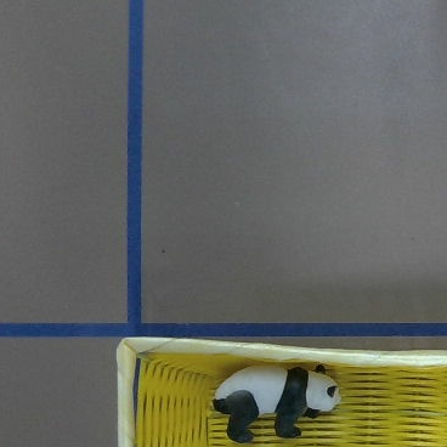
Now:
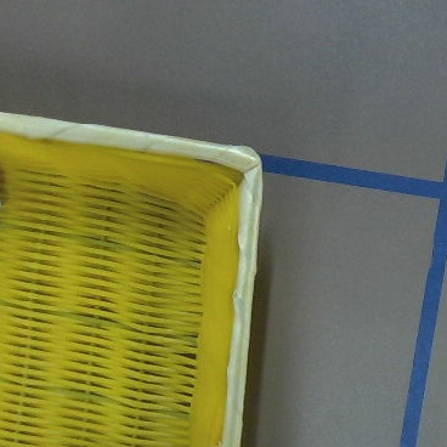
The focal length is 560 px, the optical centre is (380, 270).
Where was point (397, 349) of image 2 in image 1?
out of view
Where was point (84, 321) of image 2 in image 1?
out of view
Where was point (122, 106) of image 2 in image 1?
[415, 301]
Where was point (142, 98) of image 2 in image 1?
[430, 293]
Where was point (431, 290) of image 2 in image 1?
out of view
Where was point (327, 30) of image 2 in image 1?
out of view
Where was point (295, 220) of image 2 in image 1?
out of view
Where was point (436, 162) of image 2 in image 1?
out of view
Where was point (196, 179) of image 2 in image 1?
out of view
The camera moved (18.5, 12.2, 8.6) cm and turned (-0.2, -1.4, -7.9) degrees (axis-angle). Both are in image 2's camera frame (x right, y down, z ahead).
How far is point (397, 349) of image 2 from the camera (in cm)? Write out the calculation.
Same point in image 1: out of view, so can't triangulate
Estimated depth ≈ 34.5 cm
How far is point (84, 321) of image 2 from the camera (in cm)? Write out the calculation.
Same point in image 1: out of view, so can't triangulate
Estimated depth ≈ 32.9 cm
